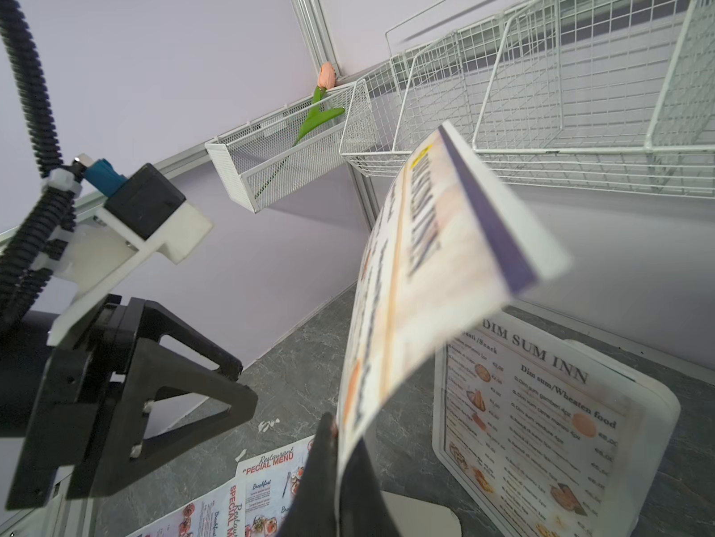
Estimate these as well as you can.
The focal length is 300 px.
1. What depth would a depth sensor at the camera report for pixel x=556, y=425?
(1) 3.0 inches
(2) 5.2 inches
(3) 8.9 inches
(3) 8.9 inches
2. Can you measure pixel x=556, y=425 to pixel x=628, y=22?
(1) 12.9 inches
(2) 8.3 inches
(1) 12.9 inches
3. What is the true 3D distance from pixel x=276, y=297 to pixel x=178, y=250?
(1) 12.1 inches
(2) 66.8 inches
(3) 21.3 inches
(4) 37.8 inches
(3) 21.3 inches
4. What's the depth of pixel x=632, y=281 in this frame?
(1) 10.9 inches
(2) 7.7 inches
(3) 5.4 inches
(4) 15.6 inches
(4) 15.6 inches
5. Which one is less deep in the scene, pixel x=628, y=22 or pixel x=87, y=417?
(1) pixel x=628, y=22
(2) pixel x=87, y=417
(2) pixel x=87, y=417
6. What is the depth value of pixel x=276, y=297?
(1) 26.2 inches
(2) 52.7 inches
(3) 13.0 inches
(1) 26.2 inches
